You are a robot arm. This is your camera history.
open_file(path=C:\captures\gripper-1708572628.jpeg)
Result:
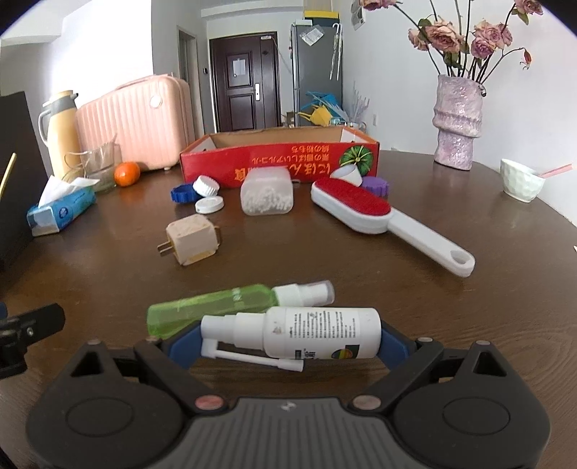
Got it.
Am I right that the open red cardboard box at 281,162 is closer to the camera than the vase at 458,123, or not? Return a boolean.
true
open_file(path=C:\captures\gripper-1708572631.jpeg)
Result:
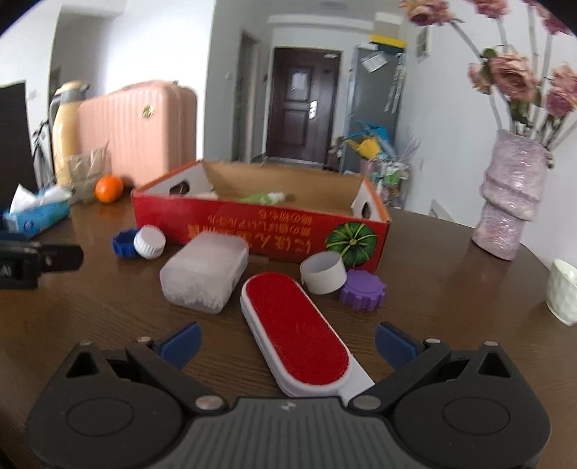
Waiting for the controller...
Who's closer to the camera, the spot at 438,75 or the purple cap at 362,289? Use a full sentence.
Of the spot at 438,75 and the purple cap at 362,289, the shallower in depth is the purple cap at 362,289.
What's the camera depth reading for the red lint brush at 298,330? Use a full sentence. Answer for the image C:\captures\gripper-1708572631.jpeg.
In camera coordinates, the red lint brush at 298,330 has a depth of 196mm.
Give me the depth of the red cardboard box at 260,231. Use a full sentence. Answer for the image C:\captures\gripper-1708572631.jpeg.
By my estimate, the red cardboard box at 260,231 is 308mm from the camera.
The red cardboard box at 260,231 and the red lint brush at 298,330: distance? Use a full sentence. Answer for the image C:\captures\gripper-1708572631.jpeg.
As the crow flies, the red cardboard box at 260,231 to the red lint brush at 298,330 is 147mm.
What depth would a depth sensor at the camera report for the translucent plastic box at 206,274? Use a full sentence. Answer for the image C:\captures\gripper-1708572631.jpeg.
From where the picture was taken, the translucent plastic box at 206,274 is about 225mm away.
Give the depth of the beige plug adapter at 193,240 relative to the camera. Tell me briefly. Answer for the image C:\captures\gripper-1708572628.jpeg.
The depth of the beige plug adapter at 193,240 is 248mm.
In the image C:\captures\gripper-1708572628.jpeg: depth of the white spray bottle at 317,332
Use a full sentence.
The white spray bottle at 317,332 has a depth from the camera of 121mm.
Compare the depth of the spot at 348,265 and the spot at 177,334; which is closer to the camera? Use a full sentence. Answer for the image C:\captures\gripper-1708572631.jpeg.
Comparing the spot at 348,265 with the spot at 177,334, the nearer to the camera is the spot at 177,334.
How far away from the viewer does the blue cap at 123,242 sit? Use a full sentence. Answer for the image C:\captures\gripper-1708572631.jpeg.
The blue cap at 123,242 has a depth from the camera of 307mm.
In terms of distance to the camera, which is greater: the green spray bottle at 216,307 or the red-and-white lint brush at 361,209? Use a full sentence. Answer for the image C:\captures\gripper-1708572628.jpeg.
Of the green spray bottle at 216,307 and the red-and-white lint brush at 361,209, the one sitting further away is the red-and-white lint brush.
